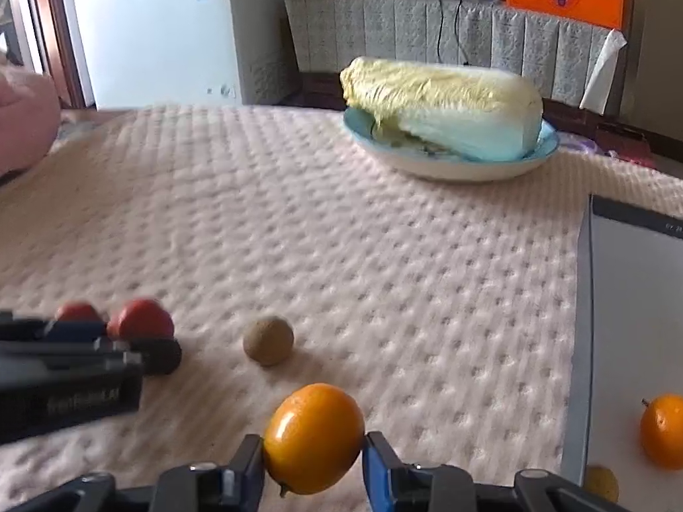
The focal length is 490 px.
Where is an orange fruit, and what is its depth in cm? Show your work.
Pixel: (315, 436)
Opposite edges: (273, 478), (352, 399)
Apparent span = sqrt((352 - 273)^2 + (478 - 399)^2) = 112 px
True span: about 3.2 cm
Distance from the camera = focal length * true span / apparent span = 490 * 3.2 / 112 = 14.0 cm
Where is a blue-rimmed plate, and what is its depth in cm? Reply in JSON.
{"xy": [436, 165], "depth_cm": 36.8}
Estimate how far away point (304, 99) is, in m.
1.906
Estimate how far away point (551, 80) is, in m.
1.379
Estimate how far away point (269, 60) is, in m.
1.782
